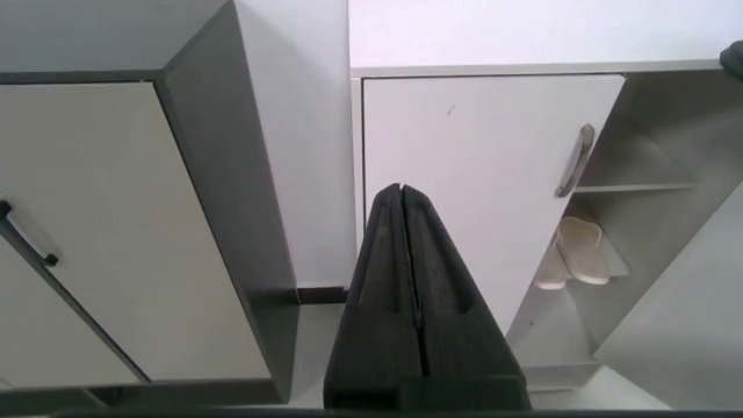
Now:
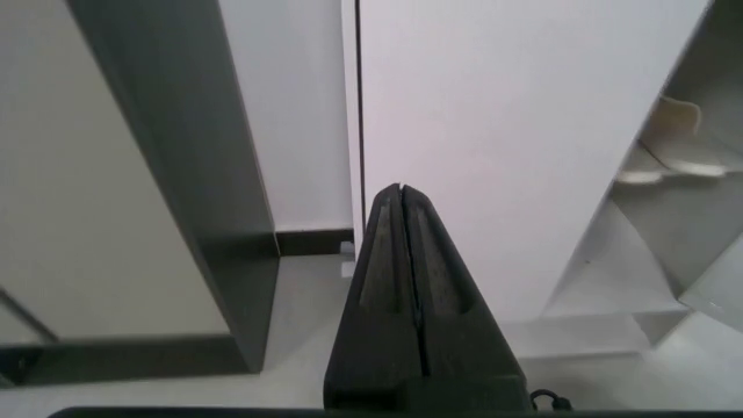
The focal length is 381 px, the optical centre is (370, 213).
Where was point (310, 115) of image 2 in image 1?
[327, 213]
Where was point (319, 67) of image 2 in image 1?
[335, 185]
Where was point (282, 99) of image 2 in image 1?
[307, 203]
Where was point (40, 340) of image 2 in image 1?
[139, 381]
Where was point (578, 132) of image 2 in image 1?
[497, 275]
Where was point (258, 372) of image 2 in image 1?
[286, 402]
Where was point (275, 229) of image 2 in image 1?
[297, 286]
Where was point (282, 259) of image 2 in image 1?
[301, 306]
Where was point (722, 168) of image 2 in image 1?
[607, 279]
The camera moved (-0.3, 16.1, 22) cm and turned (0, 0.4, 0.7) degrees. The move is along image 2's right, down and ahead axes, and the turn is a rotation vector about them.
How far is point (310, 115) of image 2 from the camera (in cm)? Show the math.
Same point in image 1: (327, 213)
Lens distortion: small
Corrected for the turn = (327, 213) rotated by (0, -0.4, -0.7) degrees = (324, 214)
Disparity in y = 214 - 115 = 99 px
Pixels from centre = 214 - 213 = 1 px
Depth = (focal length × move down - pixels from centre × move ahead) / disparity = (381 × 16.1 - 1 × 22) / 99 = (6134.1 - 22) / 99 = 6112.1 / 99 = 61.7 cm
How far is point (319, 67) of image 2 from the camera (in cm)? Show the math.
Same point in image 1: (335, 185)
Lens distortion: small
Corrected for the turn = (335, 185) rotated by (0, -0.4, -0.7) degrees = (332, 185)
Disparity in y = 185 - 67 = 118 px
Pixels from centre = 185 - 213 = -28 px
Depth = (focal length × move down - pixels from centre × move ahead) / disparity = (381 × 16.1 - (-28) × 22) / 118 = (6134.1 - (-616)) / 118 = 6750.1 / 118 = 57.2 cm
